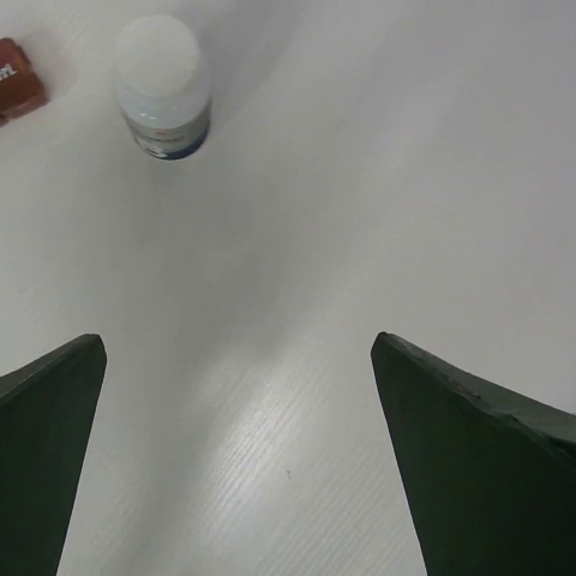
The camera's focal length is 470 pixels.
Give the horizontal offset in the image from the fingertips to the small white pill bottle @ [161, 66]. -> left 0.035 m
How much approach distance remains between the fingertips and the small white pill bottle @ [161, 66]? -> 0.132 m
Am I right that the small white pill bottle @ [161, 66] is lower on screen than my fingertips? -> no
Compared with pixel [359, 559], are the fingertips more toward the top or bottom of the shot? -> top
